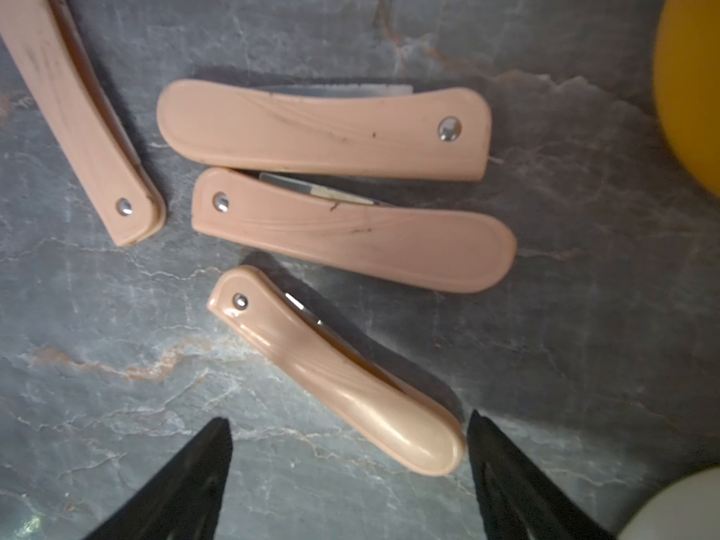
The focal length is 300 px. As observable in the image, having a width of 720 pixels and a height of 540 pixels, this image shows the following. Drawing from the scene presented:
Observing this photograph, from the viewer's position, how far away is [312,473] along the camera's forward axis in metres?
0.124

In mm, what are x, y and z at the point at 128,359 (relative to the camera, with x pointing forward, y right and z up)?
(126, -99, -36)

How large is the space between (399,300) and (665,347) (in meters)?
0.076

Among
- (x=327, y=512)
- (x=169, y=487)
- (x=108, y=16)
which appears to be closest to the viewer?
(x=169, y=487)

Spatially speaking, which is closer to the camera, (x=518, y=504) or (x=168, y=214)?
(x=518, y=504)

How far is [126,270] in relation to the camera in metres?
0.115

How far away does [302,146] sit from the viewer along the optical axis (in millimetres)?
86

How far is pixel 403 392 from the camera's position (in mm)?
102

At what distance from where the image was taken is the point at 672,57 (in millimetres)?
69

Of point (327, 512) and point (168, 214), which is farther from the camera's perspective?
point (327, 512)

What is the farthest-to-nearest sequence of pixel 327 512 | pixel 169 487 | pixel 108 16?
1. pixel 327 512
2. pixel 108 16
3. pixel 169 487

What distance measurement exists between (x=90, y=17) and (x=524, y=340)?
170mm

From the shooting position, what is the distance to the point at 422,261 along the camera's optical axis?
0.288ft

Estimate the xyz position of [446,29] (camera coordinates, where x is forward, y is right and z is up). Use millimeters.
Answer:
(81, 23, 59)

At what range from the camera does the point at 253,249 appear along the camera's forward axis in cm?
10.4

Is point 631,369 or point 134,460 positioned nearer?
point 631,369

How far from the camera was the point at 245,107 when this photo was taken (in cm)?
8.7

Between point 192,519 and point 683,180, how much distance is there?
0.150 metres

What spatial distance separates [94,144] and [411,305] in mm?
117

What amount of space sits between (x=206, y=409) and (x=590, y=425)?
13.9 centimetres

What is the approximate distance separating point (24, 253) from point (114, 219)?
6.1 cm

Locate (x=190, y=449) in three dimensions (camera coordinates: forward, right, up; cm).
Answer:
(7.6, -4.3, -4.3)

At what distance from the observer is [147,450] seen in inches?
5.41
